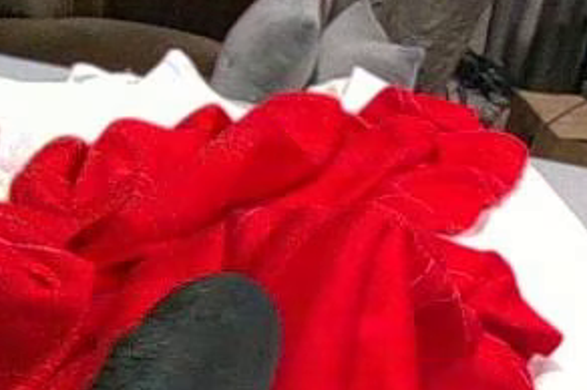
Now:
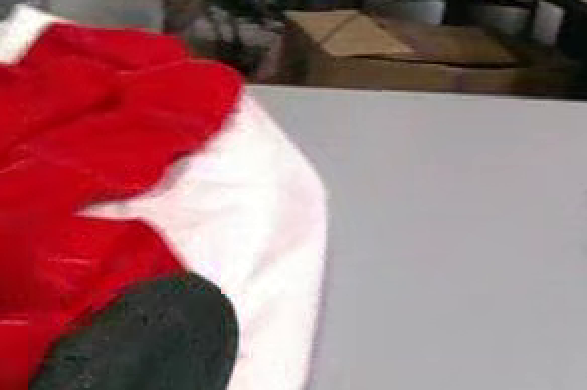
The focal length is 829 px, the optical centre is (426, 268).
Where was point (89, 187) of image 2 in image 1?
[435, 221]
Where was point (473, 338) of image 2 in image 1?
out of view
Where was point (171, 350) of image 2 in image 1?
on the gripper
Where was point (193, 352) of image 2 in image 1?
on the gripper
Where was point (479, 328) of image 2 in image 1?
out of view
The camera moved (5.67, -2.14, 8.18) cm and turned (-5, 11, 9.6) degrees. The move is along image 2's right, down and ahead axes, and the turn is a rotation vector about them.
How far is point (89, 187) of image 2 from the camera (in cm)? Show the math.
Same point in image 1: (435, 221)
Lens distortion: small
With the camera's turn undone = (435, 221) rotated by (5, -11, -9.6) degrees = (260, 159)
Shift in x = 260 − 89 = 171 px
Pixels from centre = 260 − 426 = -166 px
Depth = (focal length × move right − pixels from centre × move ahead) / shift = (829 × 5.67 − (-166) × 8.18) / 171 = (4700.43 − (-1357.88)) / 171 = 6058.31 / 171 = 35.4 cm
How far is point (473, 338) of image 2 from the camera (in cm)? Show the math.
Same point in image 1: out of view, so can't triangulate
Depth by eye ≈ 34.3 cm
